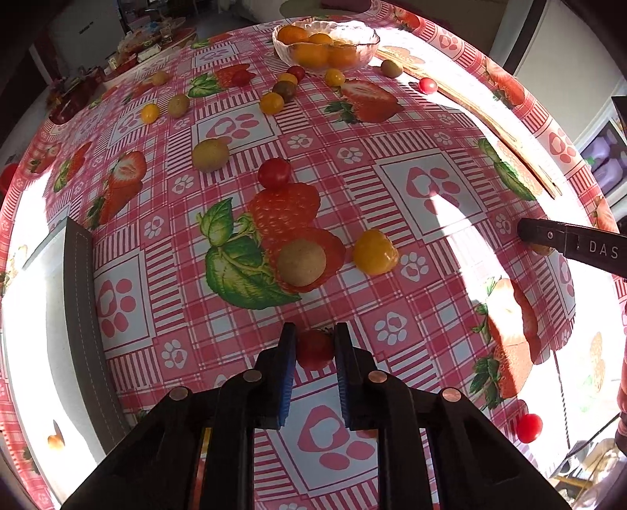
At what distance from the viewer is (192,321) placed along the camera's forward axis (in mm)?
130

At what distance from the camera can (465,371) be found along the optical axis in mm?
120

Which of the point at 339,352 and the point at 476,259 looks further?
the point at 476,259

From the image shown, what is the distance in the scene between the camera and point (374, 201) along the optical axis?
15.4cm

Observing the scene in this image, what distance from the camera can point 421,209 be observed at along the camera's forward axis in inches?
6.04

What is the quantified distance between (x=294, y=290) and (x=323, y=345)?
37mm

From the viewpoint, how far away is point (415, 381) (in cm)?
11.9

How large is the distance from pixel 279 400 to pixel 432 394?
0.176 feet

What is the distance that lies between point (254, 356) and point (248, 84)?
270 mm

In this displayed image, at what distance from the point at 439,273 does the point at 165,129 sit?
28.3 centimetres

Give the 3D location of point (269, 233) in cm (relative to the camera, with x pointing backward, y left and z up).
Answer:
(-14.7, 2.9, 2.2)

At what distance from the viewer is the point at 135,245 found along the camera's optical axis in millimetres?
146

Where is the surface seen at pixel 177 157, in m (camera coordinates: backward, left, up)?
(-0.171, 0.122, 0.098)

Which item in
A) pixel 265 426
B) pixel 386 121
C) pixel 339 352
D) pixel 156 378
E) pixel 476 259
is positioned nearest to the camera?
pixel 265 426

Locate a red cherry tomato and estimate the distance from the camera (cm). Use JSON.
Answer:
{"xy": [314, 350], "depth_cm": 11.5}

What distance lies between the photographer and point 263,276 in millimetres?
138

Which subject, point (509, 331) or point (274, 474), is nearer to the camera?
point (274, 474)

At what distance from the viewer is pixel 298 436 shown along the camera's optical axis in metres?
0.110
